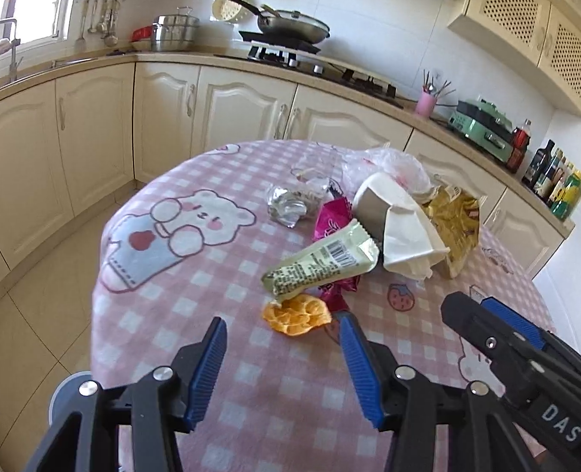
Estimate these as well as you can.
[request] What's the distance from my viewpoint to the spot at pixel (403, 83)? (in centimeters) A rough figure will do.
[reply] 111
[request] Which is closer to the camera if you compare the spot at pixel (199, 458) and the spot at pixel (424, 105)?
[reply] spot at pixel (199, 458)
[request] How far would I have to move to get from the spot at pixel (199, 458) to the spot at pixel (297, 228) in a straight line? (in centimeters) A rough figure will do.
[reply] 19
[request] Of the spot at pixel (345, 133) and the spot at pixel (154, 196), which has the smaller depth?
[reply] spot at pixel (154, 196)
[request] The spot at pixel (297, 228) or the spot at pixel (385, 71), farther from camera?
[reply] spot at pixel (385, 71)
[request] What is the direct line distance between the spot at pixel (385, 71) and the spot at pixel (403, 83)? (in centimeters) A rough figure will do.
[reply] 11
